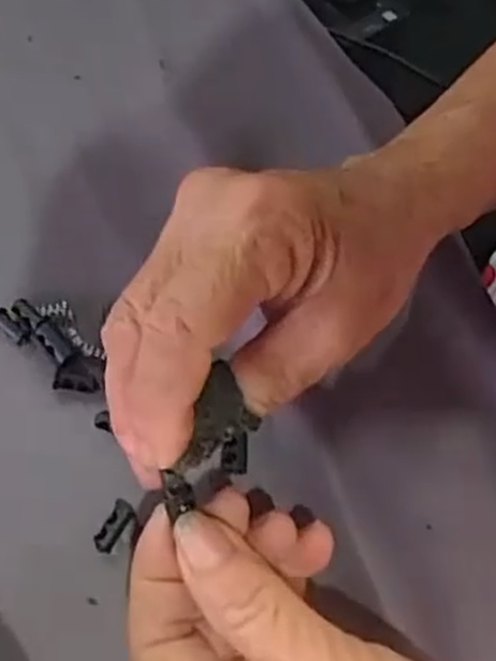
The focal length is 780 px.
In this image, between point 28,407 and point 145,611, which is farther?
point 28,407

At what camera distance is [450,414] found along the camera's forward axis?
1.004ft

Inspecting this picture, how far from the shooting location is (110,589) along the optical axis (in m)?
0.28

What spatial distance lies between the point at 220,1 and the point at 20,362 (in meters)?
0.24

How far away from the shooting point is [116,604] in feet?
0.90

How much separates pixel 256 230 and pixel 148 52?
22.1 centimetres

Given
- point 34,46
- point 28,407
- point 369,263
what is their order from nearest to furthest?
point 369,263, point 28,407, point 34,46

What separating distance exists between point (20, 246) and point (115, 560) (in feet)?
0.43

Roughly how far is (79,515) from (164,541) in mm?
62

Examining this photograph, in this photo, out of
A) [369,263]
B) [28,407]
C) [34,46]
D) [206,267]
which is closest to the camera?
[206,267]

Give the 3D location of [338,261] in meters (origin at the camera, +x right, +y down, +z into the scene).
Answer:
(0.025, -0.020, 0.220)

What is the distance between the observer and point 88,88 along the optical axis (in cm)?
36.4

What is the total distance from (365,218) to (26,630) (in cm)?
17.1

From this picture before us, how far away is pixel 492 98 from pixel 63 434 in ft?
0.66

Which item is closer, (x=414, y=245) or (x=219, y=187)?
(x=219, y=187)

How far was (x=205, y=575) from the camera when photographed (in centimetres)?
22.4

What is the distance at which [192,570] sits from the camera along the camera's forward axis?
22.6 cm

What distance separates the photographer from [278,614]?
0.22 m

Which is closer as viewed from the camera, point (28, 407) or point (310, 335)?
point (310, 335)

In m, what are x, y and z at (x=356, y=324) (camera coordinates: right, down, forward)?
(0.030, -0.003, 0.227)

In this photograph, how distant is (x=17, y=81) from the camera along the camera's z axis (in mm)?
366

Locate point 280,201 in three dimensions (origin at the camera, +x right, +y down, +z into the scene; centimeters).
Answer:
(0.9, -3.5, 20.7)

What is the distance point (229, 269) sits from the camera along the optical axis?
203 mm
